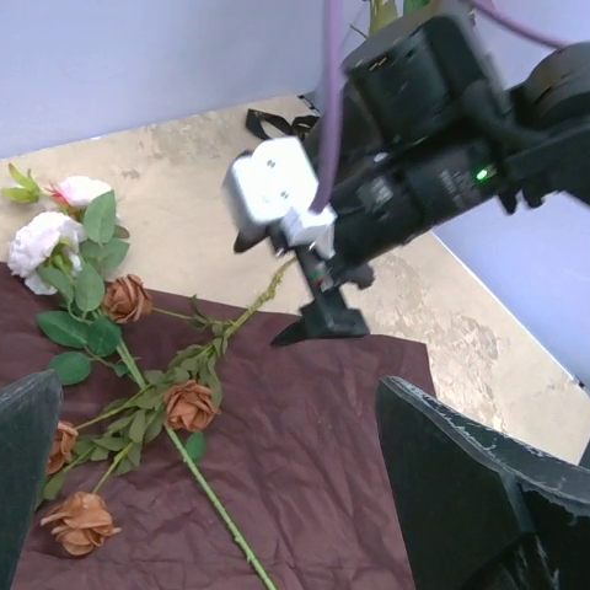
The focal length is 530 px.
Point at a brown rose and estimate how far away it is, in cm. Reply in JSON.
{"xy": [78, 519], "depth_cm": 37.6}
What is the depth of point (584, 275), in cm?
77.6
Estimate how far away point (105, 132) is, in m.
0.678
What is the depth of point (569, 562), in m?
0.062
